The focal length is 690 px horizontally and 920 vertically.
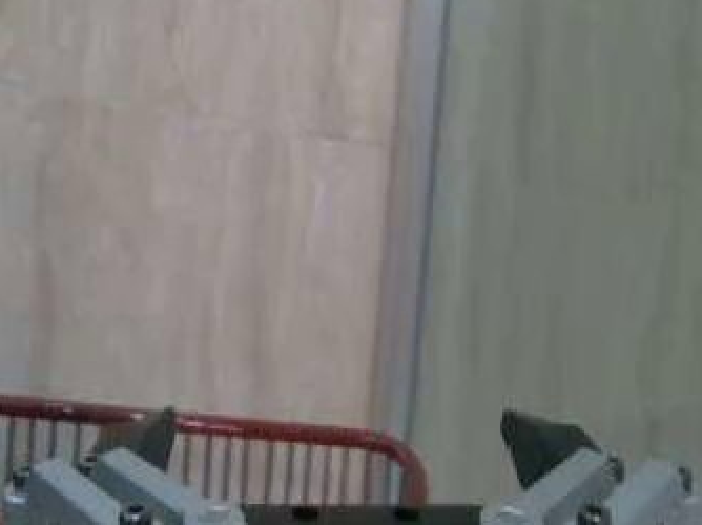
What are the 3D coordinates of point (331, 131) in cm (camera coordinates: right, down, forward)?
(-2.2, -10.5, 71.8)

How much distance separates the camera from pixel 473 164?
69.9 centimetres

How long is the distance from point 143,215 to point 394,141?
0.28 m

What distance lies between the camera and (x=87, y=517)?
0.14 m

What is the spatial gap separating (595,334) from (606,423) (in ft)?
0.16

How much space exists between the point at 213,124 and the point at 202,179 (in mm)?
42

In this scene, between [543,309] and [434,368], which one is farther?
[434,368]

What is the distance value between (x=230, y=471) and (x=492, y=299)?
0.27 meters

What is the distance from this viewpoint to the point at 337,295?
735mm

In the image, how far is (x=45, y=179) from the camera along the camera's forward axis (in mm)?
602

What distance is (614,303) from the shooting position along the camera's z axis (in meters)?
0.52

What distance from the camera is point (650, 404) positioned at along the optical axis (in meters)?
0.49

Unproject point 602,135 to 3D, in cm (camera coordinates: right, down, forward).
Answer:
(19.5, -7.5, 54.1)

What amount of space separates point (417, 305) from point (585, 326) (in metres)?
0.21

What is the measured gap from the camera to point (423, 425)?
72.6 centimetres

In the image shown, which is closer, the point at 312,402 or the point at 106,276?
the point at 106,276

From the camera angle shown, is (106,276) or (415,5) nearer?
(106,276)

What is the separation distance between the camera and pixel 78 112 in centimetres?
60.9

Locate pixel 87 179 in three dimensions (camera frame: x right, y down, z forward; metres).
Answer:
(-0.245, -0.058, 0.617)

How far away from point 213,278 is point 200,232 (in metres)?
0.04

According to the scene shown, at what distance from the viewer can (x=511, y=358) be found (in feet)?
2.07
